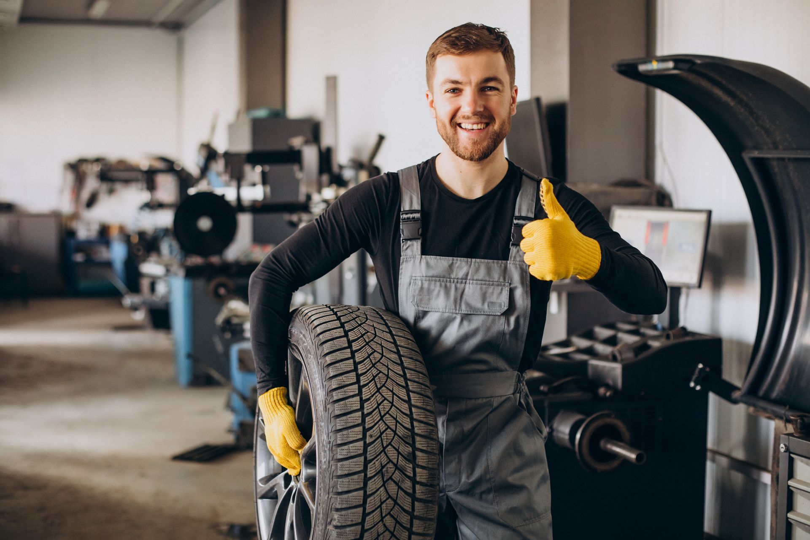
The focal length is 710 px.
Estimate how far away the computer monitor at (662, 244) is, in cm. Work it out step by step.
Endpoints: (609, 225), (709, 225)
Actual span ≈ 31.9 cm
Span in pixels = 709 - 609 = 100 px
Distance from the camera = focal length · actual span / span in pixels = 710 · 31.9 / 100 = 226.5 cm
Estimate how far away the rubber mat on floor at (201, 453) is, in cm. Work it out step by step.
Endpoints: (172, 456), (237, 449)
Actual span ≈ 30.8 cm
Span in pixels = √((237 - 172)² + (456 - 449)²) = 65 px
Distance from the camera = focal length · actual span / span in pixels = 710 · 30.8 / 65 = 336.4 cm
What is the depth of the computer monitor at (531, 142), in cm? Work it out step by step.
Endpoints: (530, 98), (540, 177)
Actual span ≈ 30.0 cm
Span in pixels = √((540 - 530)² + (177 - 98)²) = 80 px
Distance from the camera = focal length · actual span / span in pixels = 710 · 30.0 / 80 = 266.2 cm
